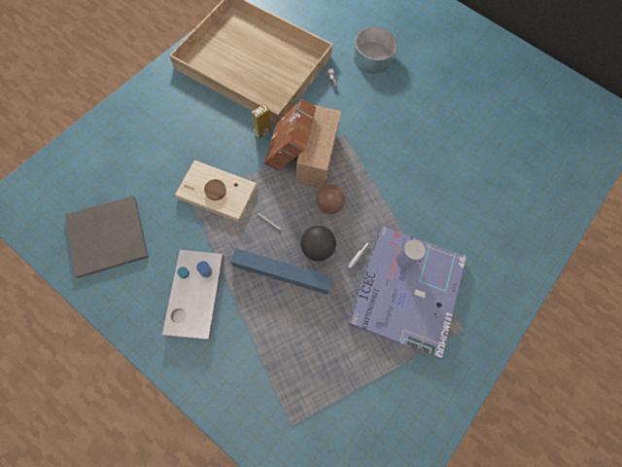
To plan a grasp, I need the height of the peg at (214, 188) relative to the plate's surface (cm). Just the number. 0.8
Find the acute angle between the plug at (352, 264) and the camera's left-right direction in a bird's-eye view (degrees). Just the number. 51
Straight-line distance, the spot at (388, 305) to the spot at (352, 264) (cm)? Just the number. 7.4
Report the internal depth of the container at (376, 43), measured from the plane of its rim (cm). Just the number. 2.9
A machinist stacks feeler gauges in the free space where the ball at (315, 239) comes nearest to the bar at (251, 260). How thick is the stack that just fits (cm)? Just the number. 1.5
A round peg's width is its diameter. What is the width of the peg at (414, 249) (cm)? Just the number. 2.7
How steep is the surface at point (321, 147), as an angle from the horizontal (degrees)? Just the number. 0
